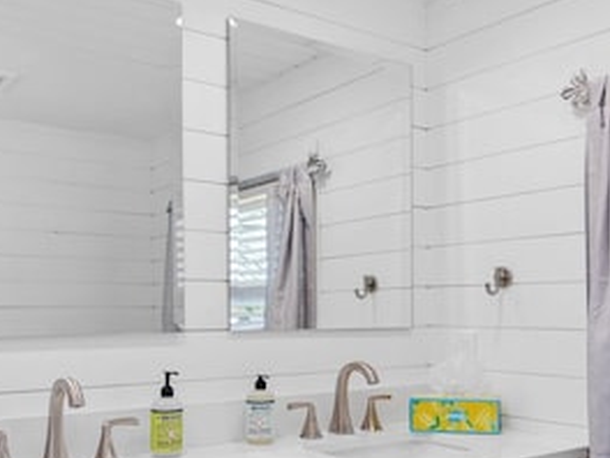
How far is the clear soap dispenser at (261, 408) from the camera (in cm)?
186.2
